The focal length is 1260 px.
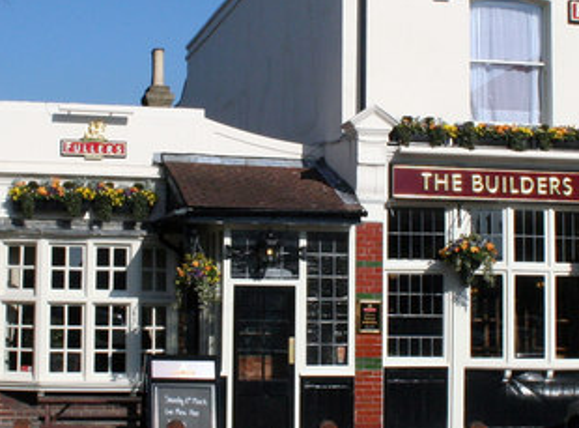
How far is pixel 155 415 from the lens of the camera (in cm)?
1441

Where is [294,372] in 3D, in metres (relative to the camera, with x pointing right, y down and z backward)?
(0.06, 2.03, -16.15)

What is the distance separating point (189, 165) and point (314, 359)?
10.3 ft

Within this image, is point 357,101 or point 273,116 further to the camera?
point 273,116

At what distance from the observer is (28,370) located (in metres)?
16.7

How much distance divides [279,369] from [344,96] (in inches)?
150

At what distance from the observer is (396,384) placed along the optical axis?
16735 millimetres

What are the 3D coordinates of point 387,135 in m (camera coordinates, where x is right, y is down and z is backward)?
(1.30, -1.04, -16.58)

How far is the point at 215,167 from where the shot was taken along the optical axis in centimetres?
1718

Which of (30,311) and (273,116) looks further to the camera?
(273,116)

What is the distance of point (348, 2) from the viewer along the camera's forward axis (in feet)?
56.2

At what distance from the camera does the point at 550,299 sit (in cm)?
1734

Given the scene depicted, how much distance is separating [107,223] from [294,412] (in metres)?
3.54

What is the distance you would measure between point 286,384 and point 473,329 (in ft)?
9.16

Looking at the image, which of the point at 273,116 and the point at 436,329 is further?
the point at 273,116

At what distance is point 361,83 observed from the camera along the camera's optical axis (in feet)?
55.8

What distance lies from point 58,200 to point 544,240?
6.64m

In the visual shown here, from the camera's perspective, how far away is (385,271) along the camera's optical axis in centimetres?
1681

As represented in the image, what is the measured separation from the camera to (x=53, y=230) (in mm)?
16658

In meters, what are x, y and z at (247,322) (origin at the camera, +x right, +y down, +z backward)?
(-0.53, 1.38, -16.09)

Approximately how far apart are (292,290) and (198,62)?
13025 millimetres
